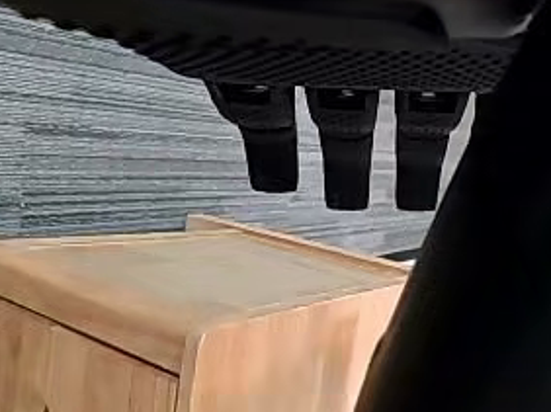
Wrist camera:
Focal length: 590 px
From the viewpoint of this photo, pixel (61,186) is 31 in away.
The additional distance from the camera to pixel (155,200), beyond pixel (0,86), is 7 in.
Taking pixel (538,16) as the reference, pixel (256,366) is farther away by 16 in.
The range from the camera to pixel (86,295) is 20 in.
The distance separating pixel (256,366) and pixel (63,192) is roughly 17 in.
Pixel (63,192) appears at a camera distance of 31 in.
